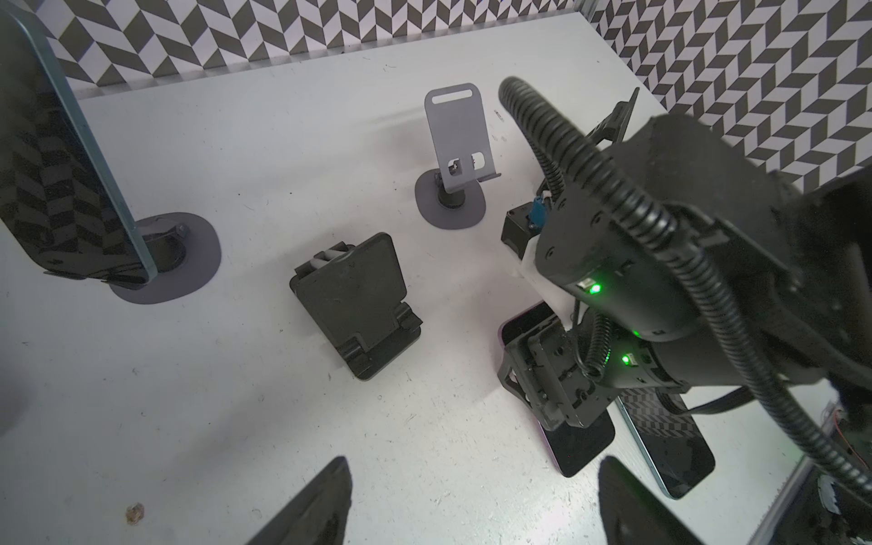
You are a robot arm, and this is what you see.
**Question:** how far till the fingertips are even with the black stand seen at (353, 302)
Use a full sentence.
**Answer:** Counting only the direction the gripper points, the black stand seen at (353, 302) is ahead of the jaw tips by 13.7 centimeters.

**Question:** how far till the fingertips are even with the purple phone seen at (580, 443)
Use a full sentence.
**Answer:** Counting only the direction the gripper points, the purple phone seen at (580, 443) is ahead of the jaw tips by 14.1 centimeters.

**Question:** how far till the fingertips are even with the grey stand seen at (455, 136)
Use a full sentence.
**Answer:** Counting only the direction the gripper points, the grey stand seen at (455, 136) is ahead of the jaw tips by 26.8 centimeters.

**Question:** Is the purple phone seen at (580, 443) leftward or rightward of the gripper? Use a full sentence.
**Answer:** Compared with the jaws, the purple phone seen at (580, 443) is off to the right.

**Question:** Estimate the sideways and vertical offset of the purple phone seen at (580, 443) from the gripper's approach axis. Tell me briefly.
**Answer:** Shift 10.7 centimeters to the right and 15.9 centimeters down.

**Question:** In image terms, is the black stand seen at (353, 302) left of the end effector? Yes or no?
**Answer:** Yes.

